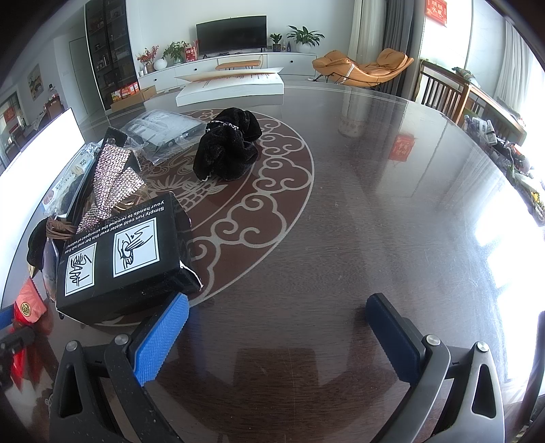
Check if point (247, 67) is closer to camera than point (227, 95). No.
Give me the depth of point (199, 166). Roughly 16.7 cm from the viewpoint.
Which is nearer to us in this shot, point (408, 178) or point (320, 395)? Point (320, 395), I think.
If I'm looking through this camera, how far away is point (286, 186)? Looks like 17.5 cm.
